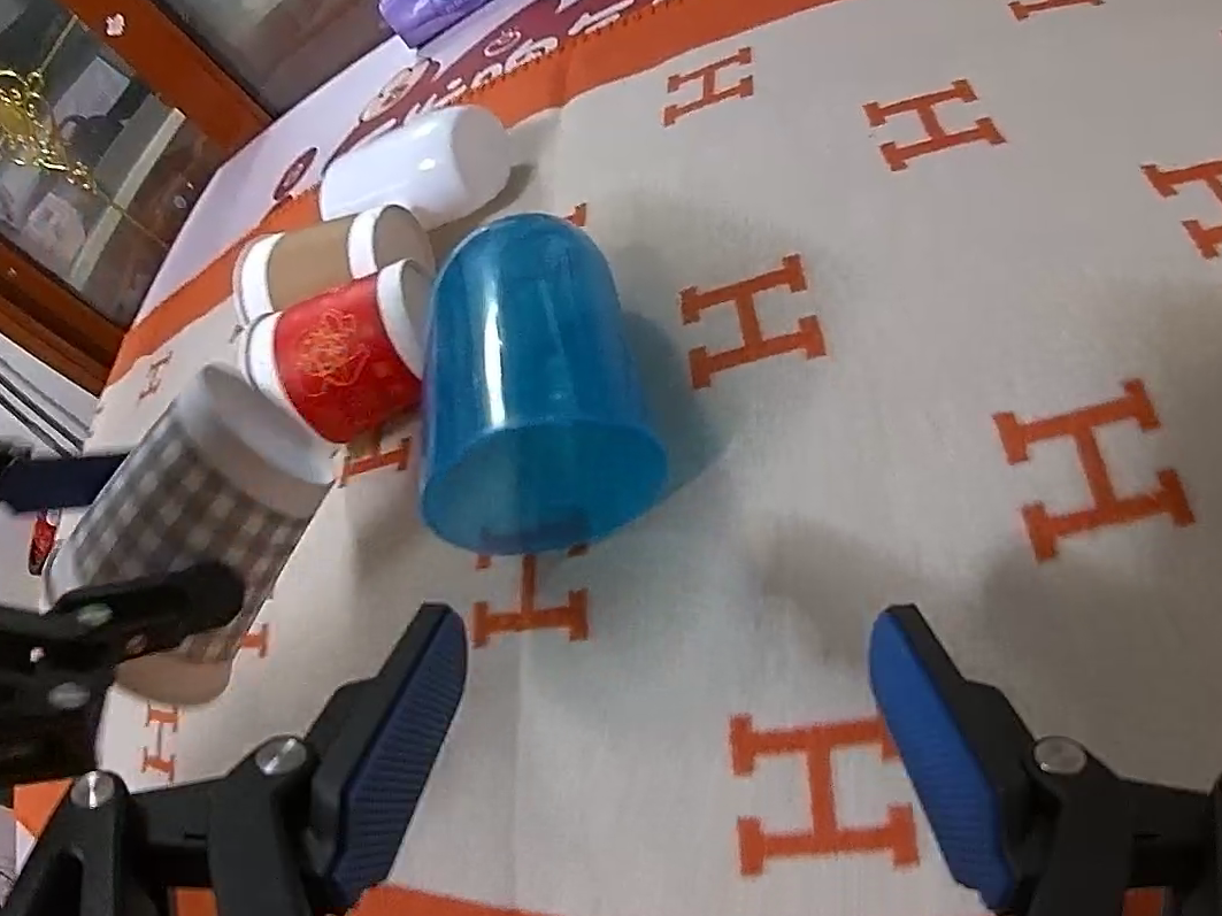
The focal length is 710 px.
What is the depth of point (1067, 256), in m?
0.189
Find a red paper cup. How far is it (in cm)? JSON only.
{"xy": [341, 356], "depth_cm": 24.9}
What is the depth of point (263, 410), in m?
0.178
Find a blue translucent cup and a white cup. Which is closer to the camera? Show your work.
Blue translucent cup: at (539, 444), depth ≈ 18.0 cm
White cup: at (444, 164), depth ≈ 30.2 cm
Compare the depths: 18.0 < 30.2
Closer to the camera: blue translucent cup
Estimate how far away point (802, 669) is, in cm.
17.3
